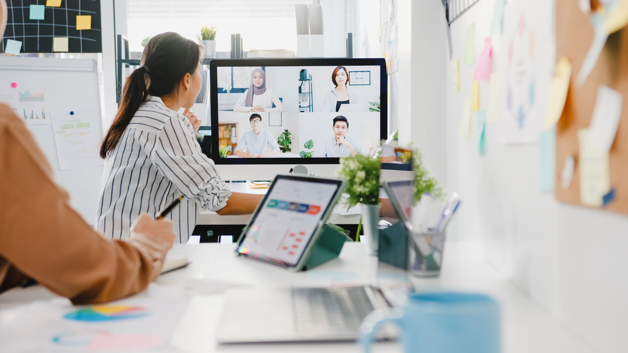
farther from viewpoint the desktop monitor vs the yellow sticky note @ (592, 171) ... The desktop monitor
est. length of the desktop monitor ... 22.5 in
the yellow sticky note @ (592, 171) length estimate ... 3.5 in
